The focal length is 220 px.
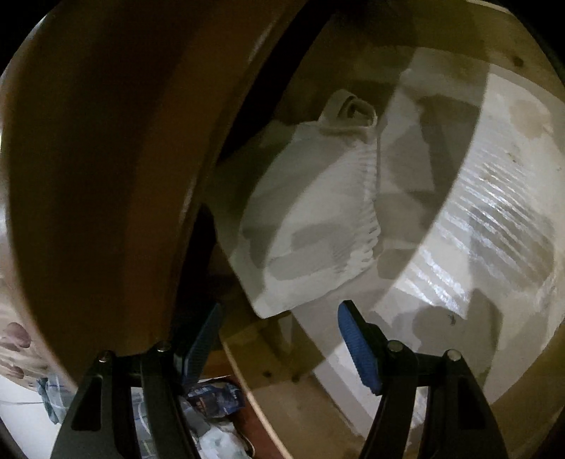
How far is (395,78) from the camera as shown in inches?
5.35

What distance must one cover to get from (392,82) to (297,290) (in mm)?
209

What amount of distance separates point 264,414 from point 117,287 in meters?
0.137

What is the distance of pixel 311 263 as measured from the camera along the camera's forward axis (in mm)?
154

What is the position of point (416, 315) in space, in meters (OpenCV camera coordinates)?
(0.093, 0.048, 0.118)

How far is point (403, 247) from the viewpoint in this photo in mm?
134

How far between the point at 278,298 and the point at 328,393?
0.354 feet

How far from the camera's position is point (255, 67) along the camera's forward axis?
70 mm

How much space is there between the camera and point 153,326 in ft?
0.399

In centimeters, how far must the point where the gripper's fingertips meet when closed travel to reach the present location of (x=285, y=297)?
4.0

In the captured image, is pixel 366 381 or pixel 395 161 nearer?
pixel 366 381

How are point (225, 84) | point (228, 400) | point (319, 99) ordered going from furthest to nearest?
point (228, 400), point (319, 99), point (225, 84)

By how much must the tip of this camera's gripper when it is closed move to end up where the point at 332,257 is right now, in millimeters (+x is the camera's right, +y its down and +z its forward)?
(39, -24, 22)

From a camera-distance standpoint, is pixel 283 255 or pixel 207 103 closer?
pixel 207 103

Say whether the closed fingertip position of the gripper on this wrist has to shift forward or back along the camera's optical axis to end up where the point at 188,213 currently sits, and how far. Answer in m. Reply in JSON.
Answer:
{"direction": "back", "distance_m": 0.034}

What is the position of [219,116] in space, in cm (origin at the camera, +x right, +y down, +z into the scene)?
(-2.5, -5.2, 7.7)

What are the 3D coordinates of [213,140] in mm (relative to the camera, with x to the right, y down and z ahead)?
(-28, -44, 82)

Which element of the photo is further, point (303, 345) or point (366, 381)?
point (303, 345)

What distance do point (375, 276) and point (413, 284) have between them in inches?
1.21

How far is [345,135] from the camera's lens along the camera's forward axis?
0.145 meters

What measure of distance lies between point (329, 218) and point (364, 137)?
7.3cm

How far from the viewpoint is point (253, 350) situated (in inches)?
7.23

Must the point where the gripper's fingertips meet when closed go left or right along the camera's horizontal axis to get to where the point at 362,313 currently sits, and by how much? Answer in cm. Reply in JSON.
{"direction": "right", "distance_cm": 6.5}

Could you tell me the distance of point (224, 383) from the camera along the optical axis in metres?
0.755

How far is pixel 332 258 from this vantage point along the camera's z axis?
15.2 centimetres

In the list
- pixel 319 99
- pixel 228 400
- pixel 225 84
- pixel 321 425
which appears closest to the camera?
pixel 225 84

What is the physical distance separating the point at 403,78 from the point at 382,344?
212mm
